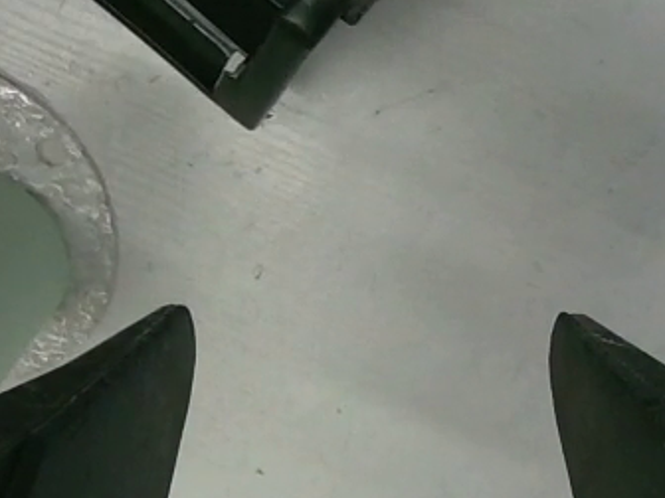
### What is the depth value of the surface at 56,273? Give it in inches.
About 10.4 in from the camera.

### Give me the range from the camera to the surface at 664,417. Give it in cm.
Somewhere near 9.0 cm.

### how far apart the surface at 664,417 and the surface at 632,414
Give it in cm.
I get 1.0 cm.

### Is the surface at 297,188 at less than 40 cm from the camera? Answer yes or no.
Yes.

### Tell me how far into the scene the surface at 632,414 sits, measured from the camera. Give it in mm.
I'd say 99 mm.

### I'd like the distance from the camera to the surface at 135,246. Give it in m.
Roughly 0.270 m from the viewpoint.

